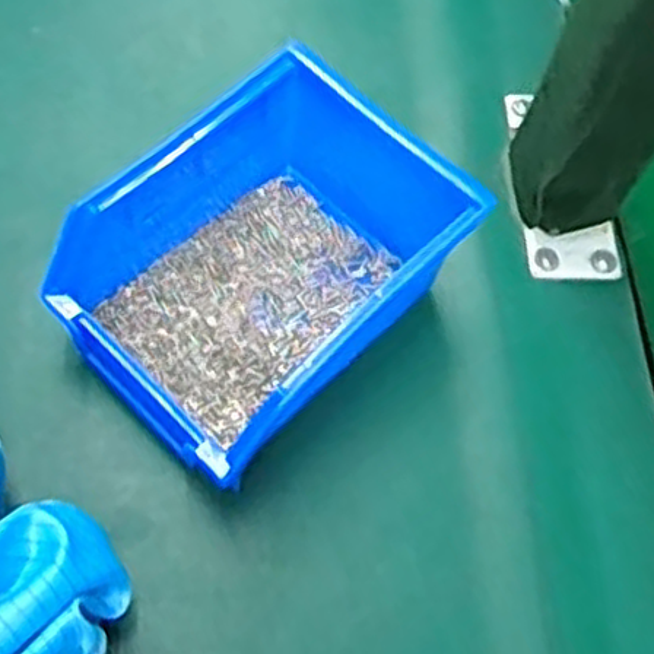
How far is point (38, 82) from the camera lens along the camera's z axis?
1.498 feet

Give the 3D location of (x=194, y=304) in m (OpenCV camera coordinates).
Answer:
(-0.054, -0.009, 0.394)

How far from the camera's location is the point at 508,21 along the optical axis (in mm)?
484

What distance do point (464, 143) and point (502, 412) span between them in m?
0.133

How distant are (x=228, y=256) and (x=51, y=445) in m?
0.107

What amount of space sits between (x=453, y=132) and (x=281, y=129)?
9.7 cm

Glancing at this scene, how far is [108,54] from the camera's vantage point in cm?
46.8

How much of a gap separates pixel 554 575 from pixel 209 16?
0.308 m

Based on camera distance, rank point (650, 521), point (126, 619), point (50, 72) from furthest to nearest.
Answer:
point (50, 72) → point (650, 521) → point (126, 619)

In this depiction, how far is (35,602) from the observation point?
294 millimetres

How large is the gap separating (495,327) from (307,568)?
0.130 meters

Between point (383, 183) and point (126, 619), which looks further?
point (383, 183)

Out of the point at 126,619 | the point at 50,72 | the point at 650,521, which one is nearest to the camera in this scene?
the point at 126,619

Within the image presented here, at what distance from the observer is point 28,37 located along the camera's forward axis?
46.4 cm

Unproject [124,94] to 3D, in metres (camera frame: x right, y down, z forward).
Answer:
(-0.099, -0.114, 0.459)

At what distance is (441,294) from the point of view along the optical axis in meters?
0.420

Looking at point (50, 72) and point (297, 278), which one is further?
point (50, 72)

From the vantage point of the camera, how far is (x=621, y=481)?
1.312ft

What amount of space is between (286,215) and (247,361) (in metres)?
0.071

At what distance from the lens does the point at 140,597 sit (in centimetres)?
36.1

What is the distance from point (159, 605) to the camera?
361 mm

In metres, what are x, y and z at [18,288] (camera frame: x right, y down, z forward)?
(-0.134, -0.017, 0.410)

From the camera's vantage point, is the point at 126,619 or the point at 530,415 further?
the point at 530,415
